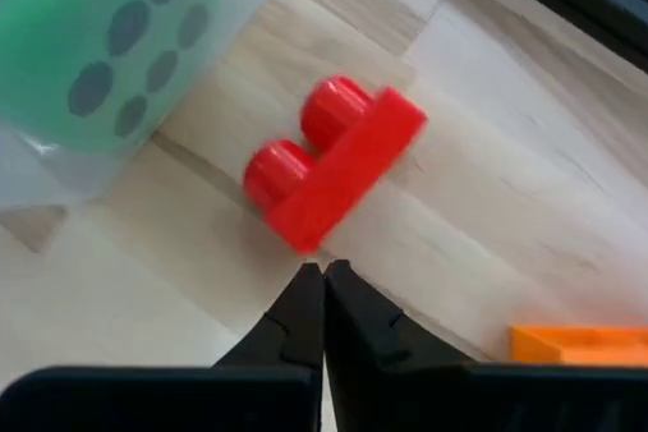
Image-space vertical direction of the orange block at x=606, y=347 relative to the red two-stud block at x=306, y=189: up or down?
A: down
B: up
A
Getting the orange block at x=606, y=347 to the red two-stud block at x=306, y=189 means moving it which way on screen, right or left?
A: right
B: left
B
